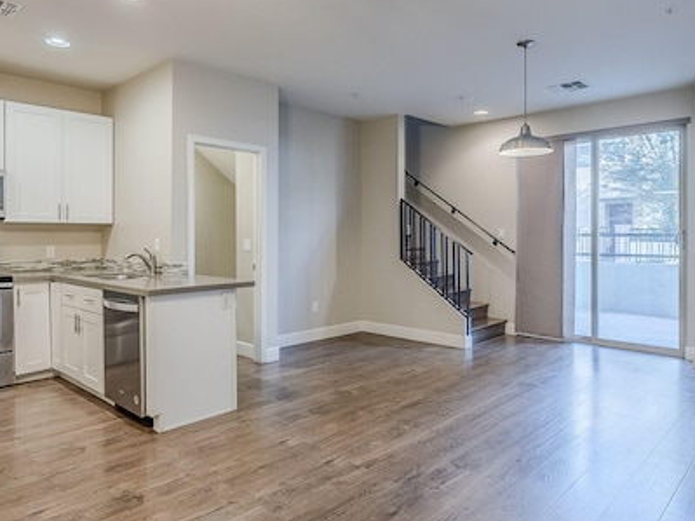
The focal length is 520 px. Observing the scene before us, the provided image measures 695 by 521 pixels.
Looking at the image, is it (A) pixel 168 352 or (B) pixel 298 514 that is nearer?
(B) pixel 298 514

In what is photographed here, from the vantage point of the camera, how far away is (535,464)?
9.72 feet

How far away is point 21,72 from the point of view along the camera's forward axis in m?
4.76

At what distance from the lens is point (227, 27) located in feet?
12.3

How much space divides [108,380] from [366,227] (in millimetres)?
3961

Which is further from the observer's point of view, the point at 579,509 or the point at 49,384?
the point at 49,384

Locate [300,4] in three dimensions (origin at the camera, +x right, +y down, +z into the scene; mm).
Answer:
(-314, -1707, 3389)

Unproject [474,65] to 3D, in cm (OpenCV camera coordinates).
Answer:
(115, -177, 462)

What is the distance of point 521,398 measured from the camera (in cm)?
414

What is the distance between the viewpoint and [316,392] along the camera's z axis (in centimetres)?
427

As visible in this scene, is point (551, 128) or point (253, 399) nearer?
point (253, 399)

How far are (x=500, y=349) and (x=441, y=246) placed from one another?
1907mm

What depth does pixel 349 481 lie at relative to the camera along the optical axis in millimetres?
2750

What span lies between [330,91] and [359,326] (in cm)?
310

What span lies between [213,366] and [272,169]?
7.46ft

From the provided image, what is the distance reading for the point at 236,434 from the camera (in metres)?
3.39

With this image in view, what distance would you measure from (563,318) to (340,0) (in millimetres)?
4647

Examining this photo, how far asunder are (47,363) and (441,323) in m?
4.09

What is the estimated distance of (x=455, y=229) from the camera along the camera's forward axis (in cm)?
725

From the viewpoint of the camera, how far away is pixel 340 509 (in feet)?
8.12

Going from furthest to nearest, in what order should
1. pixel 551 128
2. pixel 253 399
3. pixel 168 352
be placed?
pixel 551 128 → pixel 253 399 → pixel 168 352

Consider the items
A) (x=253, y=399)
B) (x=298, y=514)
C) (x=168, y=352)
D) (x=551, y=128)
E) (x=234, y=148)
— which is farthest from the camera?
(x=551, y=128)

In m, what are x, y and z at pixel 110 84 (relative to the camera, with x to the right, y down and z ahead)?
(-2.40, -1.79, 5.18)
